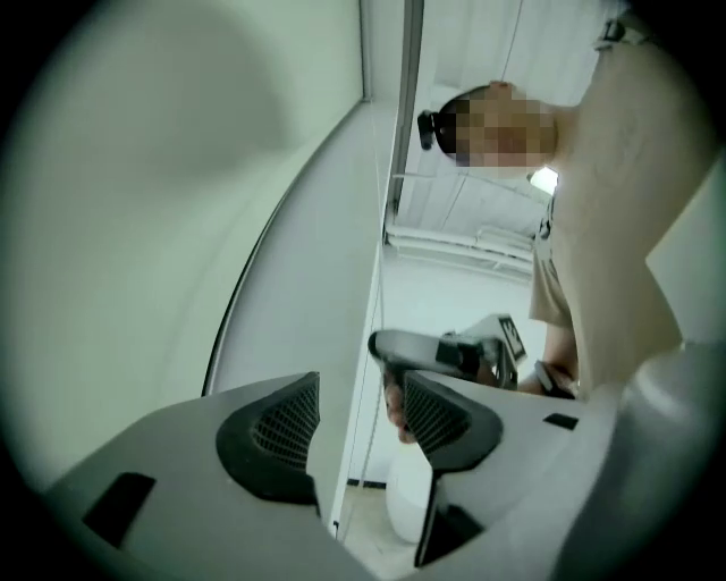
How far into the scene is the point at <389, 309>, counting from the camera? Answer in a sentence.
The estimated depth of the point at <389, 309> from the camera is 1.842 m.
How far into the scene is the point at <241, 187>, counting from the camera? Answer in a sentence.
The estimated depth of the point at <241, 187> from the camera is 0.193 m.
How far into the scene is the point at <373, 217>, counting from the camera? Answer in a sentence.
The estimated depth of the point at <373, 217> from the camera is 0.302 m.
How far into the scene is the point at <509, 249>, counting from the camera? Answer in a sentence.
The estimated depth of the point at <509, 249> from the camera is 1.588 m.
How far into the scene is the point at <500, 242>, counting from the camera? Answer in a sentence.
The estimated depth of the point at <500, 242> from the camera is 1.621 m.
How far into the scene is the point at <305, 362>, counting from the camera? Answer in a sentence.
The estimated depth of the point at <305, 362> from the camera is 0.209 m.
